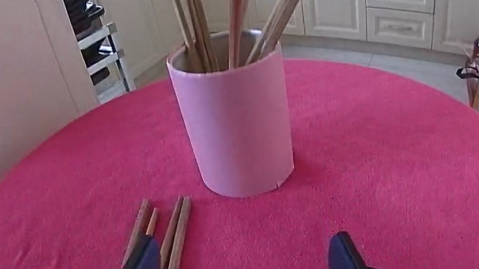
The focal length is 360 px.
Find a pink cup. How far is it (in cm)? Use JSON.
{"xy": [234, 112], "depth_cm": 23.4}
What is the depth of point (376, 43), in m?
2.022
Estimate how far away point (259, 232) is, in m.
0.249
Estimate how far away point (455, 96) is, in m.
1.568
